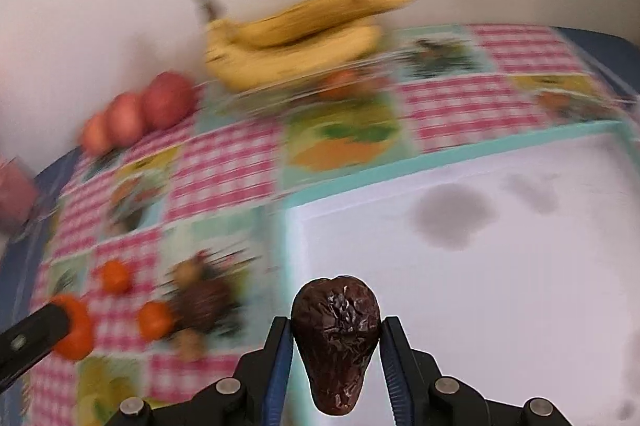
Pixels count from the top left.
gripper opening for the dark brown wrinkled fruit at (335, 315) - 3 centimeters.
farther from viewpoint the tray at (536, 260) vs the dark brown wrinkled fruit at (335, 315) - The tray.
